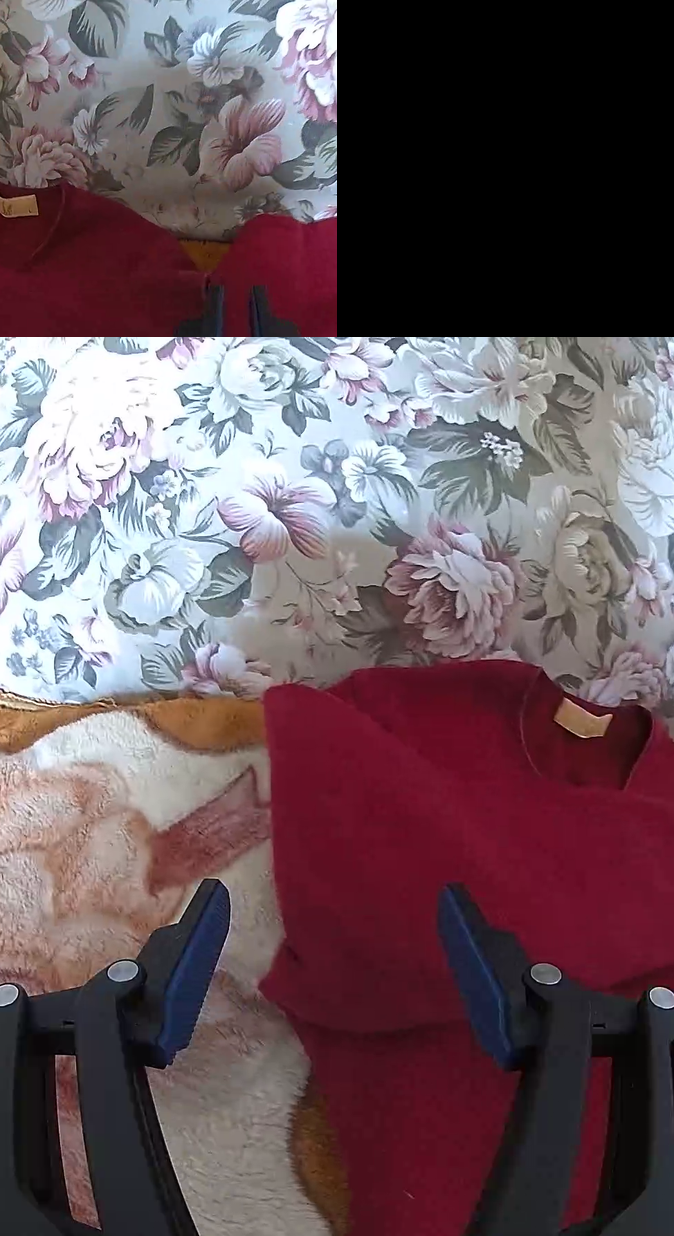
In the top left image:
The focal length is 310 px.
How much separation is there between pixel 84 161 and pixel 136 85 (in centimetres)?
6.9

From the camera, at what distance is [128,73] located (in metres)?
0.215

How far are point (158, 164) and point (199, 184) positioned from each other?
33 mm

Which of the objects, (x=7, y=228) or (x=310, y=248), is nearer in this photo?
(x=310, y=248)

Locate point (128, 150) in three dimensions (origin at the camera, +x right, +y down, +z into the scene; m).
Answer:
(-0.029, -0.013, 0.227)

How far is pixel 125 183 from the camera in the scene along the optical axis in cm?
23.7

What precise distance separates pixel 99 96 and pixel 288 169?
14.5 centimetres

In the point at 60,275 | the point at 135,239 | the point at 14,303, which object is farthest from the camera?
the point at 135,239

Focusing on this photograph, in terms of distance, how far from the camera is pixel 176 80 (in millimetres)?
212

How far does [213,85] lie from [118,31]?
80mm

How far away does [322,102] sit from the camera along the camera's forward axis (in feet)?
0.655

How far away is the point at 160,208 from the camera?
0.807 ft

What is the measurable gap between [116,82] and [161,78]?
0.032m

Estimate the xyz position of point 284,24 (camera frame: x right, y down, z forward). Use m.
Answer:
(0.076, -0.105, 0.196)

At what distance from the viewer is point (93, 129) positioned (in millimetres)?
226

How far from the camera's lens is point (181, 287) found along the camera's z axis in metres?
0.183

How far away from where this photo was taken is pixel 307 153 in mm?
208

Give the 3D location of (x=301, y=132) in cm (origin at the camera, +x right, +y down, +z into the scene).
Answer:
(9.2, -2.7, 20.6)

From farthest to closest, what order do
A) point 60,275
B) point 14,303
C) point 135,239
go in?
point 135,239
point 60,275
point 14,303

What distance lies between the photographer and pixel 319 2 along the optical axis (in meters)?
0.189

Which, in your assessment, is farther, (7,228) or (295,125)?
(7,228)

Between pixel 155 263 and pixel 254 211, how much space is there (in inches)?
3.39
